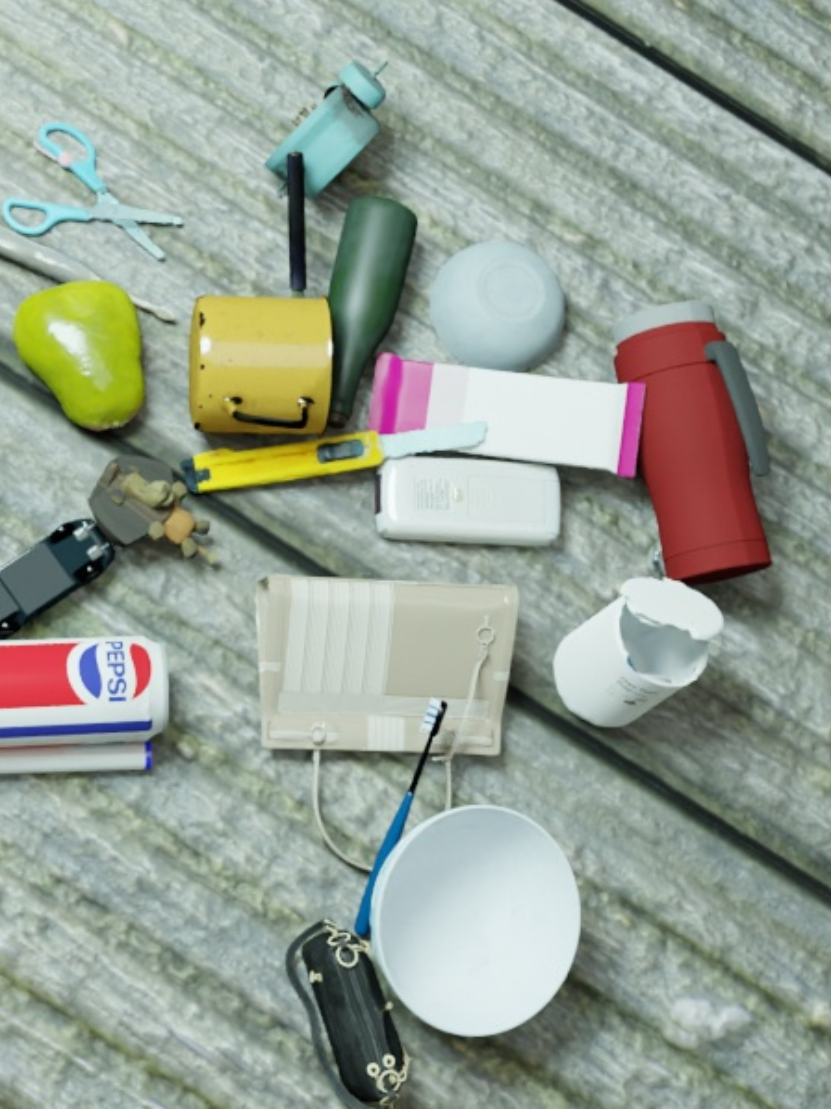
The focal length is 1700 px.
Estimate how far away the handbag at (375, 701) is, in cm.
117.6
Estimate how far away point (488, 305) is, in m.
1.265
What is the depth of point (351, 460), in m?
1.216
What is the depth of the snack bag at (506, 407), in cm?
124.3
